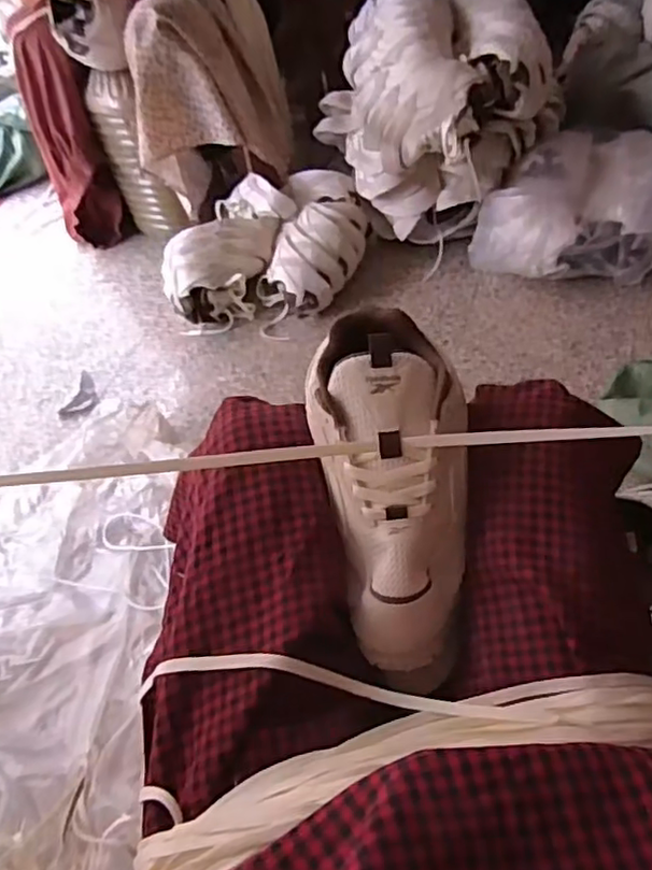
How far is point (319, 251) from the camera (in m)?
1.208
